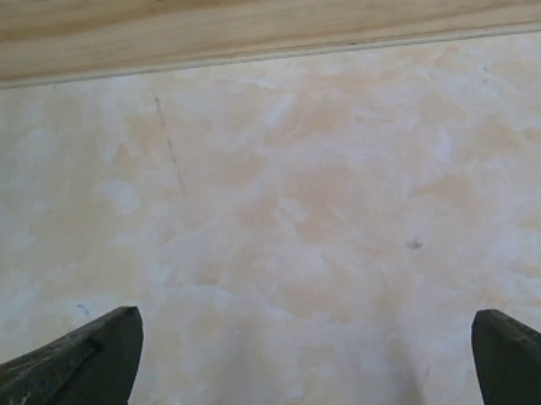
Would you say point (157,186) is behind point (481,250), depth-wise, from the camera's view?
yep
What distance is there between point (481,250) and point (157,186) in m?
0.146 meters
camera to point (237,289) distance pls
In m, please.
0.227 meters
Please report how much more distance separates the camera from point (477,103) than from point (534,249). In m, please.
0.050 meters
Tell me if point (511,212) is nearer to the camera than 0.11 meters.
nope
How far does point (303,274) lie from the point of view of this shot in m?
0.227 meters
